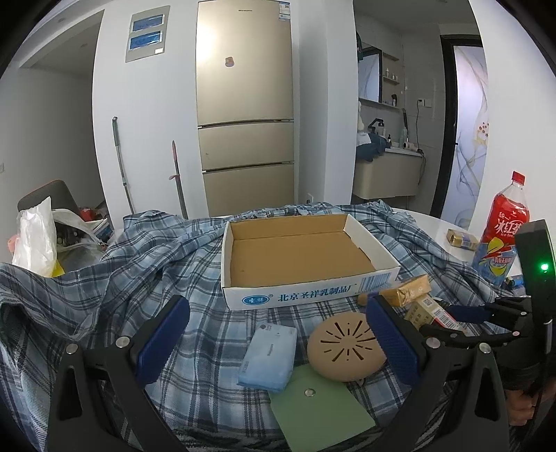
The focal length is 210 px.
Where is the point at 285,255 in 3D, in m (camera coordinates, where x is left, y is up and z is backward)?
(-0.012, -0.035, -0.357)

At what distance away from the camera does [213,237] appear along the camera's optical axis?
40.4cm

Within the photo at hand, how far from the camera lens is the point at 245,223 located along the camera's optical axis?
390 millimetres

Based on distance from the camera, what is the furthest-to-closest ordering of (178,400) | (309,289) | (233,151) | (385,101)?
(385,101) → (233,151) → (309,289) → (178,400)

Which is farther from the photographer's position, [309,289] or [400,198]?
[400,198]

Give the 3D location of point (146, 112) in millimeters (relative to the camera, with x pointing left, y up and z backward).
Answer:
(971, 898, -1159)

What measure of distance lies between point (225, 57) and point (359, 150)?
1066 mm

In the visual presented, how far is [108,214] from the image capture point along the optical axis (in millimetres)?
2452

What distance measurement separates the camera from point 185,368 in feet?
0.57

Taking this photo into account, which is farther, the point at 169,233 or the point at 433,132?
the point at 433,132

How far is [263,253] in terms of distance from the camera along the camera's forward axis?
36.4 cm

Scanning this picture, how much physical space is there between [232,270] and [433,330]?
0.28 metres

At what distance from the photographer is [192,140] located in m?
1.39

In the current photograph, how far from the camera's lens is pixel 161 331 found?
0.238 ft

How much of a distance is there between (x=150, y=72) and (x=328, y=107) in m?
1.31

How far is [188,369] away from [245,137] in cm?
109.0

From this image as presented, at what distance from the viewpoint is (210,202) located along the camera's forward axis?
1157 mm
